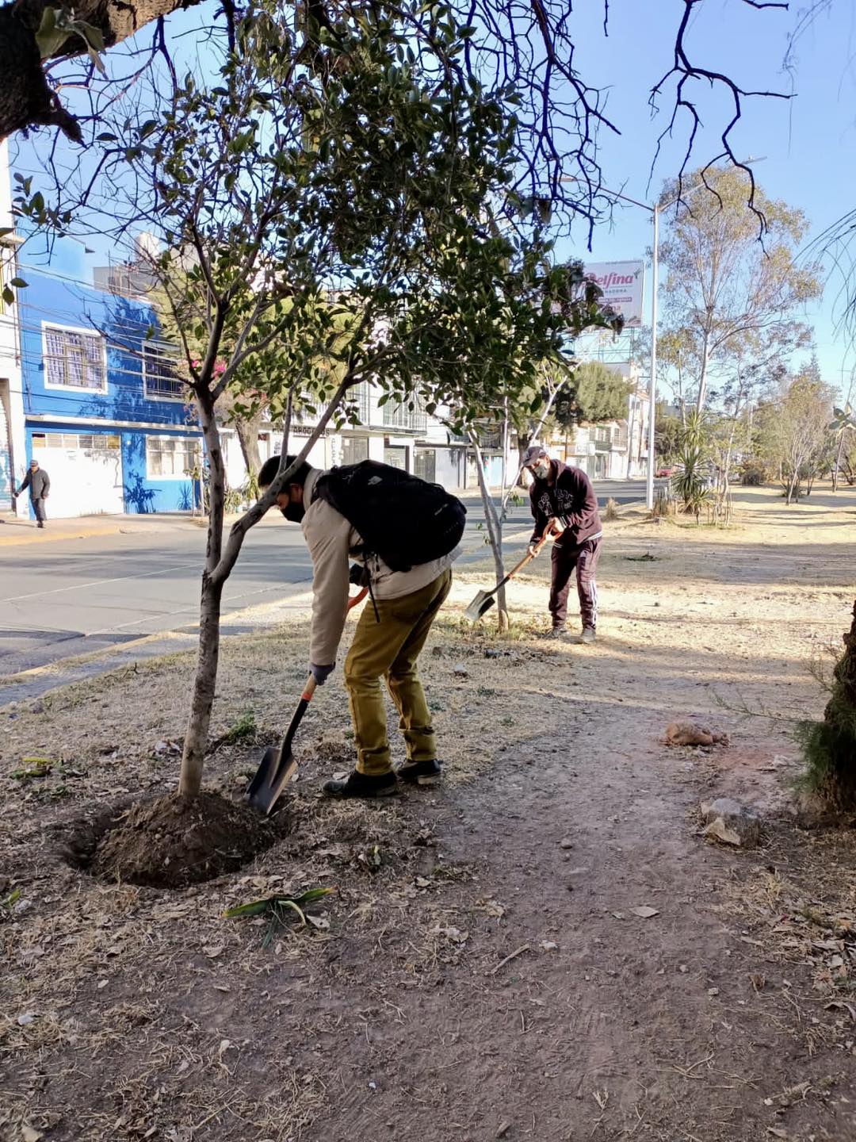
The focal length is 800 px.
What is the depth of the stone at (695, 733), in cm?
456.2
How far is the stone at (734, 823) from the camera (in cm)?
328.3
